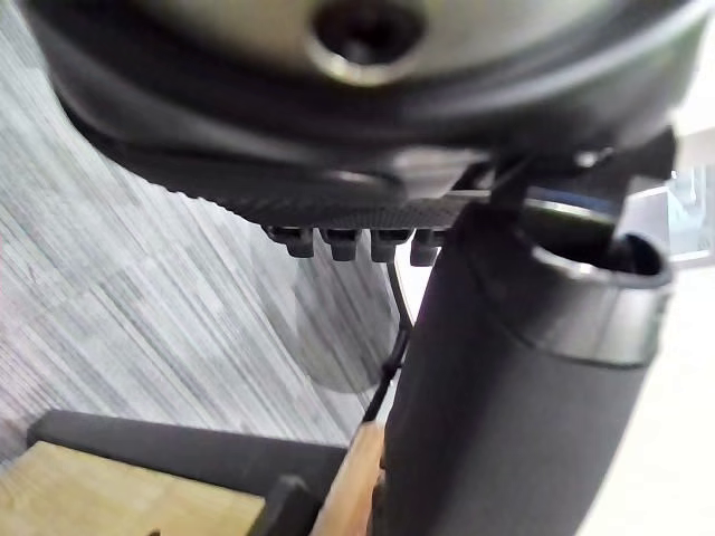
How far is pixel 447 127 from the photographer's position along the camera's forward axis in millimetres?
44

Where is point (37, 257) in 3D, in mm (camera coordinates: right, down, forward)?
(-613, -53, 606)

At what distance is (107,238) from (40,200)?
12.2 centimetres

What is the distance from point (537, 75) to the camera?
0.130ft

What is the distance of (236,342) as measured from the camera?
35.28 inches

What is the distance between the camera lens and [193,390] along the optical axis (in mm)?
797

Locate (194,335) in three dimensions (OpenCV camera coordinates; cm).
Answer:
(-43.0, 12.0, 81.3)

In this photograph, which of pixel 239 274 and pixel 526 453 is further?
pixel 239 274

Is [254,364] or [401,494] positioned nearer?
[401,494]

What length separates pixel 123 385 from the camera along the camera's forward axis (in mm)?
689

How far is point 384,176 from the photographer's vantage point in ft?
0.170

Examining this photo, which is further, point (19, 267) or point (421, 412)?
point (19, 267)

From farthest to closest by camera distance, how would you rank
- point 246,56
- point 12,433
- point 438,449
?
point 12,433 → point 438,449 → point 246,56

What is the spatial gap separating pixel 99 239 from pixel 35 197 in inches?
4.83

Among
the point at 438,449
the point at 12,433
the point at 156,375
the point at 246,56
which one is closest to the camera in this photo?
the point at 246,56

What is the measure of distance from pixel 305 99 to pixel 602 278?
45 mm

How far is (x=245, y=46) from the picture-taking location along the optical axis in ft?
0.128

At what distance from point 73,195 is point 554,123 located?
88.4 centimetres

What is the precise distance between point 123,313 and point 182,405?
247mm

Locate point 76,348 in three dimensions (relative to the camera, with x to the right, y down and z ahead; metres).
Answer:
(-0.563, 0.120, 0.634)

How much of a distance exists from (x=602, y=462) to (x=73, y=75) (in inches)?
3.82

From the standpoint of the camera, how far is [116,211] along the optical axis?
2.343 feet

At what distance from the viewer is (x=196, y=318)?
2.691ft
